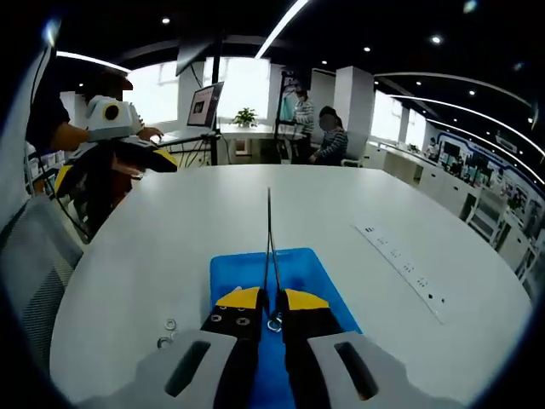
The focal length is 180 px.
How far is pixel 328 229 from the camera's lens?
0.35m

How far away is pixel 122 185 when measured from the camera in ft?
1.98

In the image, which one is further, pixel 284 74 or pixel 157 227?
pixel 284 74

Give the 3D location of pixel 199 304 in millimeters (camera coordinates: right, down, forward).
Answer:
(-89, 117, 181)

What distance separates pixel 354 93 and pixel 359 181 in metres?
3.75

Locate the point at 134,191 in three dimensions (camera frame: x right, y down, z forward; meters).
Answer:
(-0.429, -0.050, 0.429)

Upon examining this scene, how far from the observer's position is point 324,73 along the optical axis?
3543mm

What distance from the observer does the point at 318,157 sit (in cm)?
197.8

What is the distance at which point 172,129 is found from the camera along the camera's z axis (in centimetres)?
355.2

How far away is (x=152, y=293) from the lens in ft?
0.58

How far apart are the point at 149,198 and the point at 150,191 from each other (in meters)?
0.06

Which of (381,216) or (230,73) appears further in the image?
(230,73)

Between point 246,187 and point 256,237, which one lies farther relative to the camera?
point 246,187

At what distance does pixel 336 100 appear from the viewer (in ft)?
11.84

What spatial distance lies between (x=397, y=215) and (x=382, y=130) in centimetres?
529.5

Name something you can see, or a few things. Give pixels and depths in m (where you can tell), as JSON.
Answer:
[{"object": "washer", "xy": [274, 324], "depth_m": 0.167}, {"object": "tweezers", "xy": [270, 239]}, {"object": "container", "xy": [306, 273], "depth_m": 0.212}]

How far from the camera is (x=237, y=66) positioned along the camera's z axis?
10.361ft

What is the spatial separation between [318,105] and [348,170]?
401.4 centimetres
